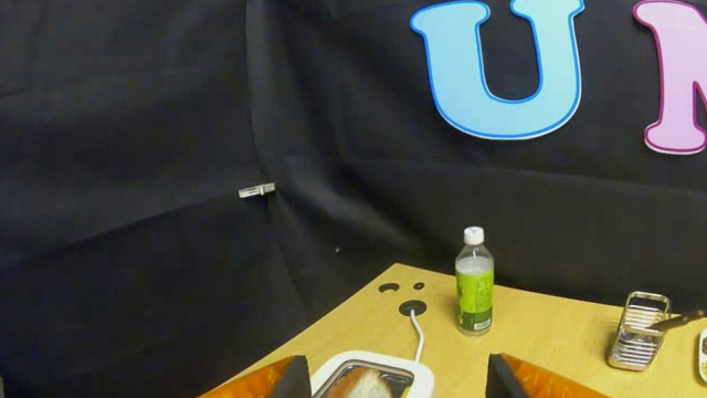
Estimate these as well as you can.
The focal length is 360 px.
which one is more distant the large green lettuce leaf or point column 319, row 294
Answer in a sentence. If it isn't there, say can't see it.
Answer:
can't see it
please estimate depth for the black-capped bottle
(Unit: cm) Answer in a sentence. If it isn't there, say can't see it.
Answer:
can't see it
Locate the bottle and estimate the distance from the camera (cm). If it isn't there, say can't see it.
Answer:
column 475, row 281, 51.6 centimeters
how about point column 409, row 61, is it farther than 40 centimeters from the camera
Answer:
Yes
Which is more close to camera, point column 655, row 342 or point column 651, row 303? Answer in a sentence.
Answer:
That would be point column 655, row 342.
